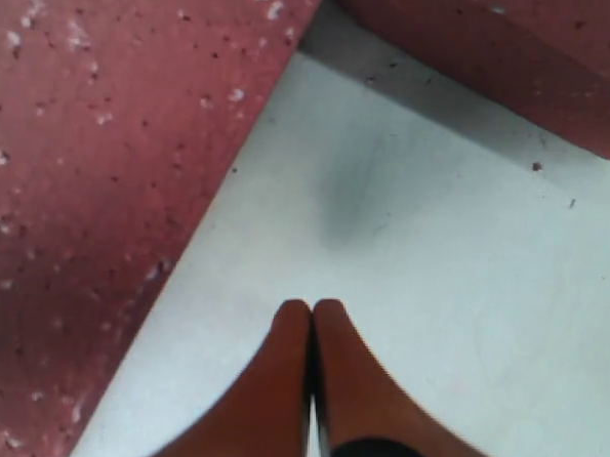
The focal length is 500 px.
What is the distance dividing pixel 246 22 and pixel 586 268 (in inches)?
5.44

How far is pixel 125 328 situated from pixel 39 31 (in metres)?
0.058

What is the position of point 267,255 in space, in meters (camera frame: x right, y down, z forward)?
(-0.012, 0.008, 0.154)

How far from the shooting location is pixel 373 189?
0.157m

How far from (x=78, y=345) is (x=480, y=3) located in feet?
0.339

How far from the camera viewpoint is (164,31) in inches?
3.82

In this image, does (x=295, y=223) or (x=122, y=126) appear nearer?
(x=122, y=126)

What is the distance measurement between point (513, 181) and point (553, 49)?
6.4 centimetres

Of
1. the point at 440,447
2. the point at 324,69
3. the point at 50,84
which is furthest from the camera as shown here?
the point at 324,69

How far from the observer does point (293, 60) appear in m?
0.149

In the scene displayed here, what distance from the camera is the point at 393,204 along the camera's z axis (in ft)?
0.519

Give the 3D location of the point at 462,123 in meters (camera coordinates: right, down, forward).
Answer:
(0.050, -0.033, 0.158)

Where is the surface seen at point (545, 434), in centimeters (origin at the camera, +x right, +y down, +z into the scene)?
(8.1, 6.9, 17.5)

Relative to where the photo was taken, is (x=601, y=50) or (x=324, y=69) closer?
(x=601, y=50)

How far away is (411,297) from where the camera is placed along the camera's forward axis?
0.534 feet

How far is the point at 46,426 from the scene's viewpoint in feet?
0.323

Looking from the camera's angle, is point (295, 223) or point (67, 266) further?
point (295, 223)

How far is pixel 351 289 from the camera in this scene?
0.524ft

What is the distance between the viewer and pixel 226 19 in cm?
9.8

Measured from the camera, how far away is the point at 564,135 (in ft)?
0.504

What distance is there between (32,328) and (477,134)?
132 millimetres

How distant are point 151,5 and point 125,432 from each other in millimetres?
121

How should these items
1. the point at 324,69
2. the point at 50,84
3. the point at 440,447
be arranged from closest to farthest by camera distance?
the point at 440,447 → the point at 50,84 → the point at 324,69
